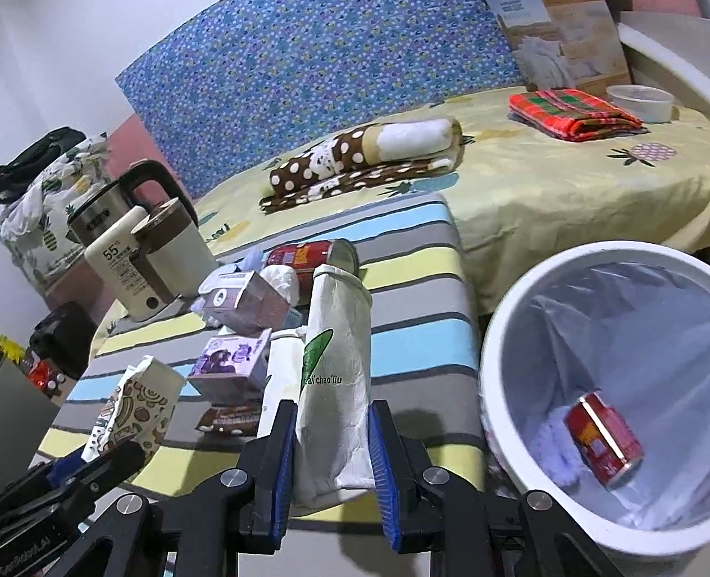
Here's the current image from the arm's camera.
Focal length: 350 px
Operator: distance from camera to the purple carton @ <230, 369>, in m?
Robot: 0.241 m
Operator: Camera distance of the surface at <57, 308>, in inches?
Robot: 41.1 in
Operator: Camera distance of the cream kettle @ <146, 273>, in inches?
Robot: 15.7 in
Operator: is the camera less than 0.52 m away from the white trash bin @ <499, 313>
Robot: Yes
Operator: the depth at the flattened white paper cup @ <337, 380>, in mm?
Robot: 114 mm
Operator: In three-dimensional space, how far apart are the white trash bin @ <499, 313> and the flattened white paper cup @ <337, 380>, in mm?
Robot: 158 mm
